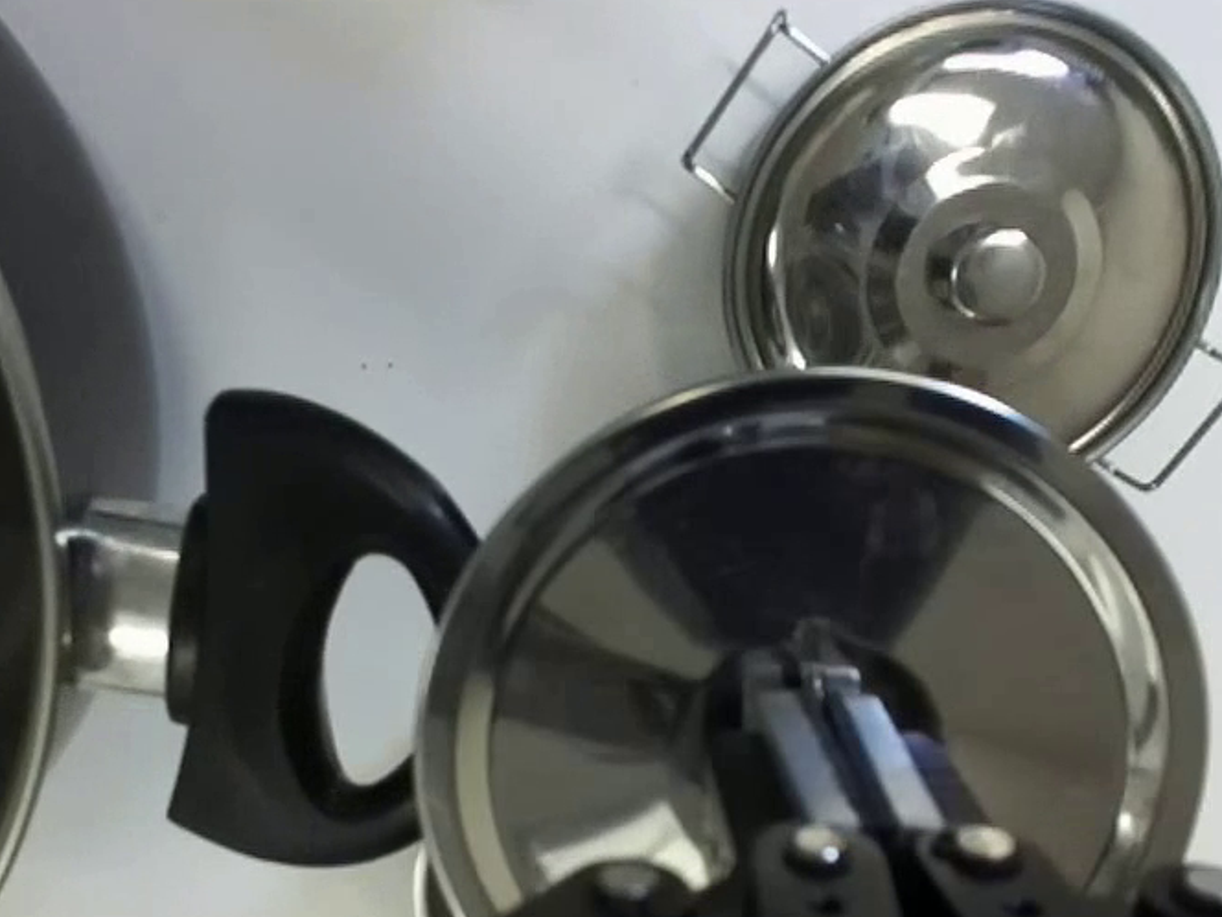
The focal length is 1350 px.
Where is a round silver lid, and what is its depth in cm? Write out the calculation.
Position in the image: (978, 208)
Edge pixels: (762, 147), (1217, 267)
Span in pixels = √((1217 − 762)² + (267 − 147)²) = 471 px
Physical span ≈ 9.6 cm
Distance from the camera = focal length × physical span / span in pixels = 1350 × 9.6 / 471 = 27.5 cm
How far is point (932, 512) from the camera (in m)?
0.185
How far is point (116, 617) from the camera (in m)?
0.224
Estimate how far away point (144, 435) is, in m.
0.310
